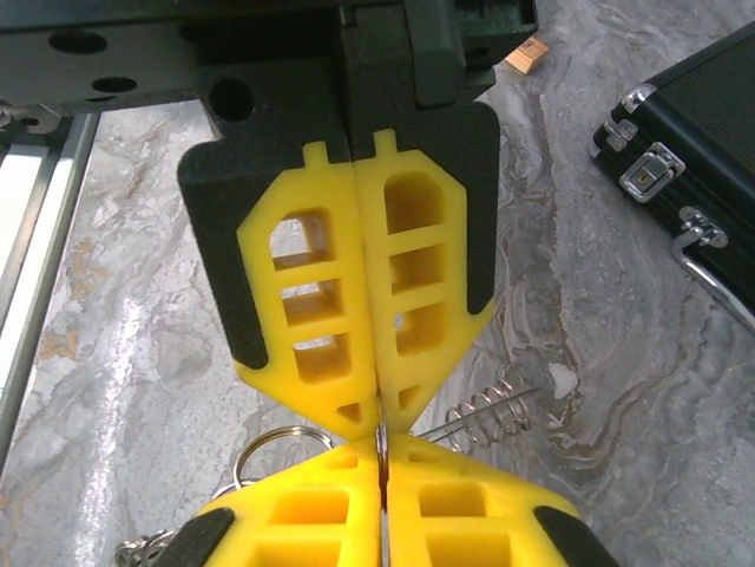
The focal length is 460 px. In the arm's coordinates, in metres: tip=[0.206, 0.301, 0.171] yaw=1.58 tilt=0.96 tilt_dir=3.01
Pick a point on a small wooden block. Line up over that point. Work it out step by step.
Small wooden block: pixel (525, 58)
Where the gripper would land: (322, 505)
Error right in the picture: about 0.155 m
Error up in the picture: about 0.343 m
Picture right, in the arm's axes = (cos(yaw), sin(yaw)) = (cos(1.58), sin(1.58)) = (-0.009, 1.000)
Picture up, in the arm's axes = (-sin(yaw), cos(yaw)) = (-1.000, -0.009)
Move = error right * picture right + error up * picture up = 0.155 * (-0.009, 1.000) + 0.343 * (-1.000, -0.009) = (-0.344, 0.152) m
Target = tip + move = (0.206, 0.301) + (-0.344, 0.152) = (-0.138, 0.453) m
Length of the move = sqrt((-0.344)^2 + 0.152^2) = 0.376 m
Lined up before the move (within 0.02 m)? 0.376 >= 0.02, so no
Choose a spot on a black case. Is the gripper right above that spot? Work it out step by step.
Black case: pixel (675, 144)
Where the gripper would land: (322, 505)
Error right in the picture: about 0.216 m
Error up in the picture: about 0.208 m
Picture right, in the arm's axes = (cos(yaw), sin(yaw)) = (cos(1.58), sin(1.58)) = (-0.009, 1.000)
Picture up, in the arm's axes = (-sin(yaw), cos(yaw)) = (-1.000, -0.009)
Move = error right * picture right + error up * picture up = 0.216 * (-0.009, 1.000) + 0.208 * (-1.000, -0.009) = (-0.210, 0.214) m
Target = tip + move = (0.206, 0.301) + (-0.210, 0.214) = (-0.004, 0.515) m
Length of the move = sqrt((-0.210)^2 + 0.214^2) = 0.300 m
Lined up (within 0.02 m)? 0.300 >= 0.02, so no
